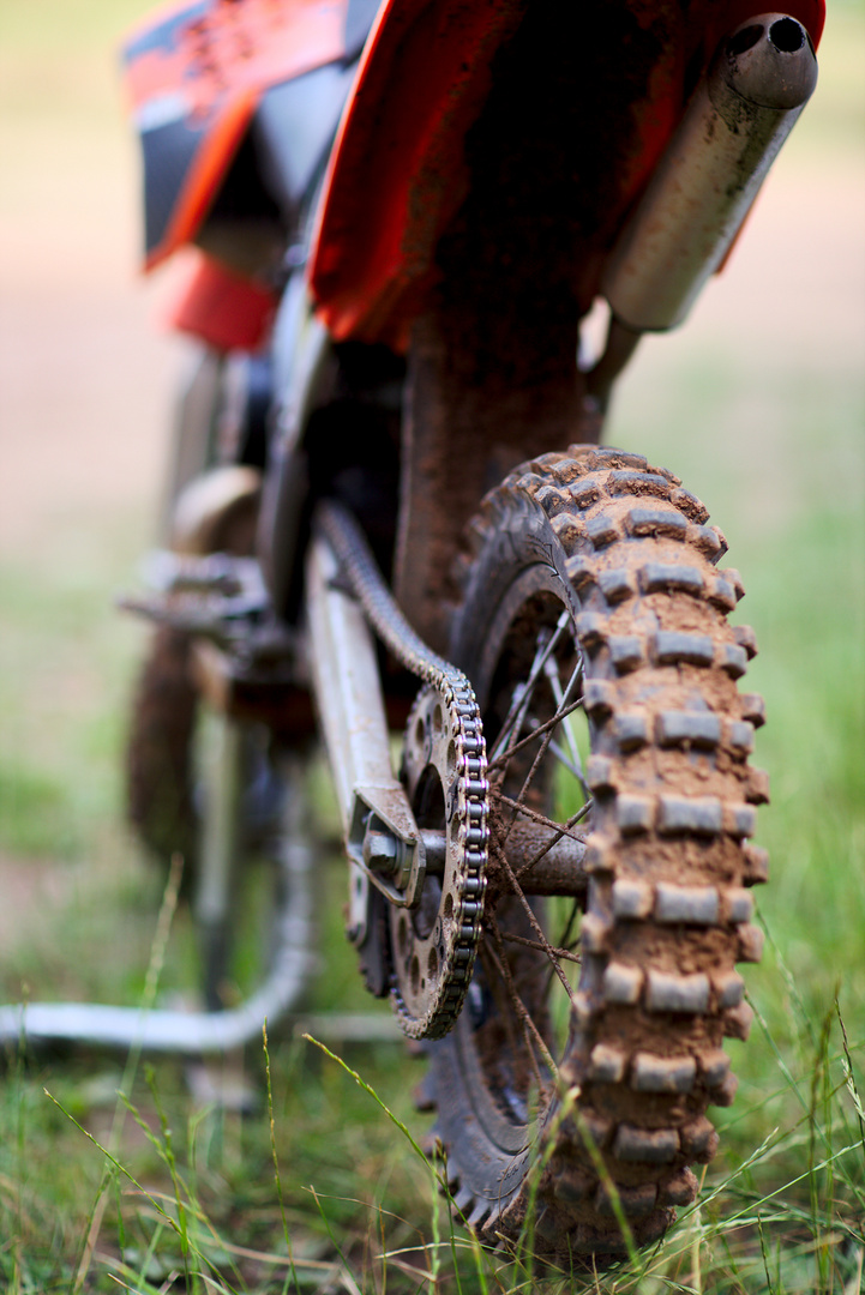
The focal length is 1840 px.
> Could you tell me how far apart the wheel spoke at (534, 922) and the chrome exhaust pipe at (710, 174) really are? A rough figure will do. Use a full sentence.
distance from the wheel spoke at (534, 922) to the chrome exhaust pipe at (710, 174) is roughly 0.6 metres
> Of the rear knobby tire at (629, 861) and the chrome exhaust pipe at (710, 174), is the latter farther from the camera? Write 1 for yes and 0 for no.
1
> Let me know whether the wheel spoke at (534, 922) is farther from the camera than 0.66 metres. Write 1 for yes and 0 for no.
1
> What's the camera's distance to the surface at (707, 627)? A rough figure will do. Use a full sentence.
From where the picture was taken, the surface at (707, 627) is about 1.3 metres away.
